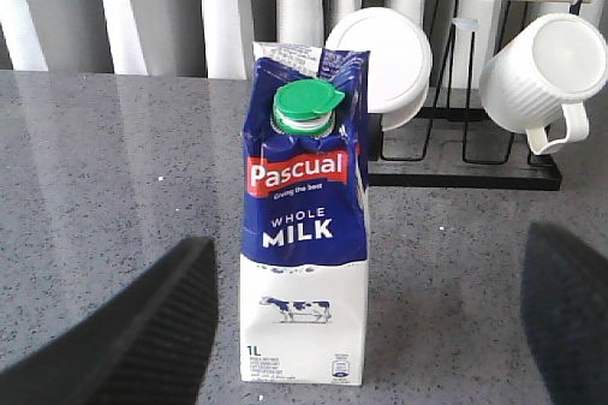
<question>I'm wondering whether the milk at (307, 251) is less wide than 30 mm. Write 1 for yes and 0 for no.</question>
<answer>0</answer>
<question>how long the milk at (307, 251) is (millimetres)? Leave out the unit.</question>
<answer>205</answer>
